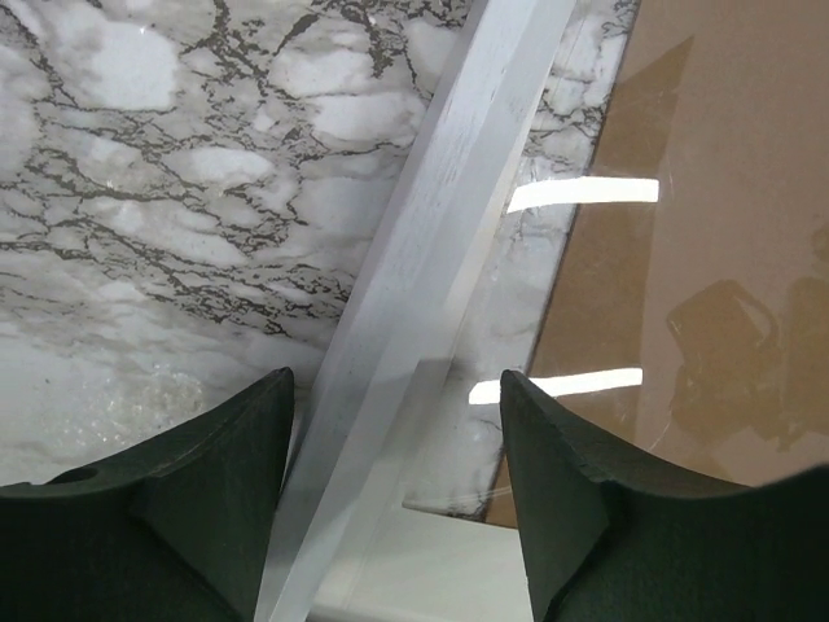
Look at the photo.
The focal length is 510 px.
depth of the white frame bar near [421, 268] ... 0.138 metres
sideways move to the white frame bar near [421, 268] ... right 0.008 metres
